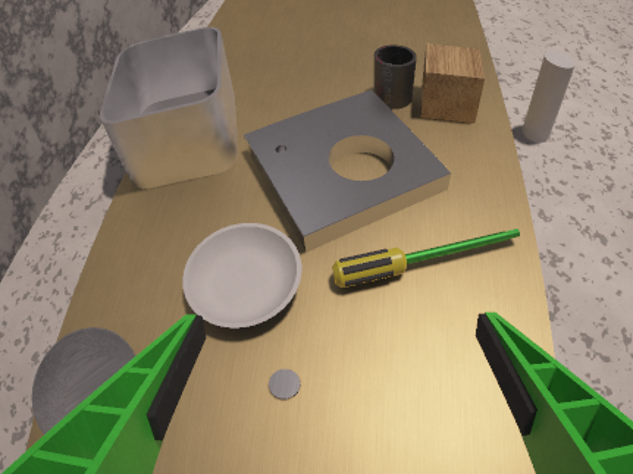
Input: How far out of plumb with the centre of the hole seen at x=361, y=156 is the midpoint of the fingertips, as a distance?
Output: Approx. 20 centimeters
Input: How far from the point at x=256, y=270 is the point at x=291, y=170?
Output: Approx. 8 centimeters
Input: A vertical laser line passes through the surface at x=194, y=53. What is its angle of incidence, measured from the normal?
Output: Approx. 90 deg
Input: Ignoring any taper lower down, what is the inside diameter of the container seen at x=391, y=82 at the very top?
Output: Approx. 3 centimeters
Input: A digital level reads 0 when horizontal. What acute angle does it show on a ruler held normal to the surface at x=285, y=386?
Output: Approx. 90 deg
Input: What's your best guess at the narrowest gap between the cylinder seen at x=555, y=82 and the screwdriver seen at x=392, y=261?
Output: Approx. 11 centimeters
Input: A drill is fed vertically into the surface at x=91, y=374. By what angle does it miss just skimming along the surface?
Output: Approx. 90 deg
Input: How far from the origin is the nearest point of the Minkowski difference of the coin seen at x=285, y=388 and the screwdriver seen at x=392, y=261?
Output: Approx. 6 centimeters
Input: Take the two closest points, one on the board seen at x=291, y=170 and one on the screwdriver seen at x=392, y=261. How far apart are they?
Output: Approx. 2 centimeters
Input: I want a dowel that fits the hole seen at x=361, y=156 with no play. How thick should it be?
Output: Approx. 5 centimeters
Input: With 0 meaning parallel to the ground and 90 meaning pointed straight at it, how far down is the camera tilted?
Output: Approx. 54 deg
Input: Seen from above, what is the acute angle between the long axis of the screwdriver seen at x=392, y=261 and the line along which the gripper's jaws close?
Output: Approx. 13 deg
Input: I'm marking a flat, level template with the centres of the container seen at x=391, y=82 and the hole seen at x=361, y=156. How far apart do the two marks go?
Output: Approx. 10 centimeters
